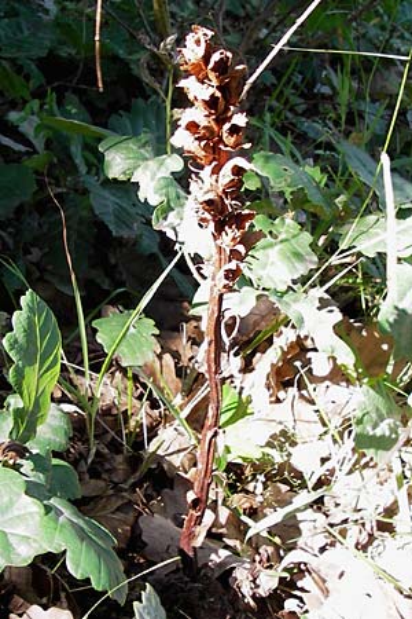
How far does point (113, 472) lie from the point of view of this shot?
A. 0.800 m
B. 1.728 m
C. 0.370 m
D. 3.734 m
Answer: A
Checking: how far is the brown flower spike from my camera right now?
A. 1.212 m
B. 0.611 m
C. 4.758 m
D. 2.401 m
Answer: B
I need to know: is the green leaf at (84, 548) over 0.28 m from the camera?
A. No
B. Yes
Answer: B
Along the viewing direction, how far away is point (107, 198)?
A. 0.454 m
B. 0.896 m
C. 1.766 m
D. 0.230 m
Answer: B
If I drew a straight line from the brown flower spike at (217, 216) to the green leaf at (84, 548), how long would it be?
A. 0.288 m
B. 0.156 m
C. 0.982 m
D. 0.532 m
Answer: B
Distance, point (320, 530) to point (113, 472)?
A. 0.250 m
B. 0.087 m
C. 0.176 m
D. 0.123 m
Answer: D
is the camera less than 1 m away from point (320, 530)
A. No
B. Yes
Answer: B
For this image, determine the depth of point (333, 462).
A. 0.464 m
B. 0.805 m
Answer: B
